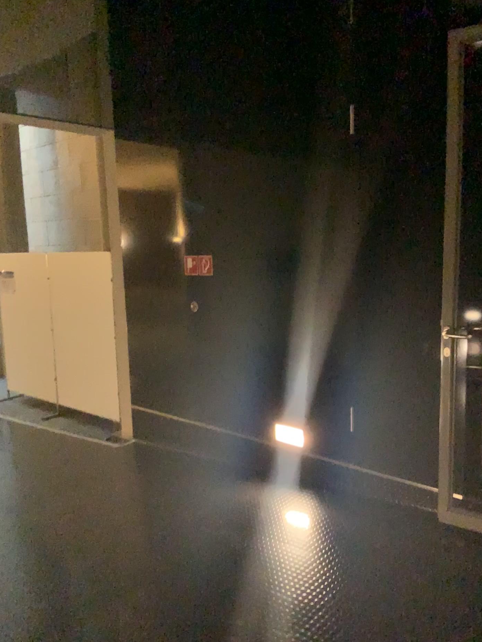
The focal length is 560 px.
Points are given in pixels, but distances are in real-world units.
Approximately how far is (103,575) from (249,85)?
3150 mm

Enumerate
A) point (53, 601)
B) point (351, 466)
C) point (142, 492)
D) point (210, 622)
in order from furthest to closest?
point (142, 492)
point (351, 466)
point (53, 601)
point (210, 622)

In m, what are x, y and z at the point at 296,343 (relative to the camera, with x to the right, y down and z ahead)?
(0.38, 0.16, 3.81)

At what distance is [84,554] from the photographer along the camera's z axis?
307 cm

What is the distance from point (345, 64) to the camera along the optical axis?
3.34 m

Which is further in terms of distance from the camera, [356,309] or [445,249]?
[356,309]

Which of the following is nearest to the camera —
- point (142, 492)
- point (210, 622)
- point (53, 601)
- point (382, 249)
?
point (210, 622)

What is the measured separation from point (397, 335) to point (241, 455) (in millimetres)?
1626

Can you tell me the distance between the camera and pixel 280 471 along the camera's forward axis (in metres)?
3.99

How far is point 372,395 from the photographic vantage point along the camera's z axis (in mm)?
3483

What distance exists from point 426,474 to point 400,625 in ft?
3.76

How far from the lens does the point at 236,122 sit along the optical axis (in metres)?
3.88

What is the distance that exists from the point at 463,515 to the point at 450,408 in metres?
0.62

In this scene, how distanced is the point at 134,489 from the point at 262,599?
160 cm

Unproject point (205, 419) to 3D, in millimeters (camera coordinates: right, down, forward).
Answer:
(-291, 797, 4513)

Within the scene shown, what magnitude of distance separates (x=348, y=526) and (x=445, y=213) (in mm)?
1818

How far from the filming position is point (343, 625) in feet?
7.69

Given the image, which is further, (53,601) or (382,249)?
(382,249)

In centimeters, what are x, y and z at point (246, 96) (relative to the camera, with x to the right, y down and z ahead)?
(4, -155, 382)

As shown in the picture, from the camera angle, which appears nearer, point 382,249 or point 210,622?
point 210,622

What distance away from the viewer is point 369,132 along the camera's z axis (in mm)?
3252

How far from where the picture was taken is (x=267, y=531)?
10.6ft

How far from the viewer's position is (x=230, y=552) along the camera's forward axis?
3.02 meters
